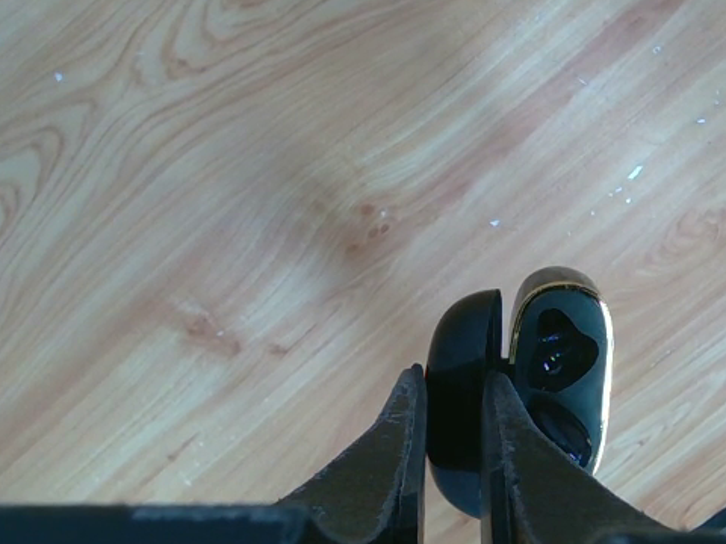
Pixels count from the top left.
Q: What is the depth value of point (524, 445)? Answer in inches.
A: around 3.8 inches
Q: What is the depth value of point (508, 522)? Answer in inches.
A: around 3.1 inches
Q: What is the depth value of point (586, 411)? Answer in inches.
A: around 5.6 inches
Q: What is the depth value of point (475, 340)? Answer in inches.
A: around 5.2 inches
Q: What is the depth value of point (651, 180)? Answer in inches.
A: around 11.6 inches
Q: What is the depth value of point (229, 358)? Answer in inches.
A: around 12.3 inches
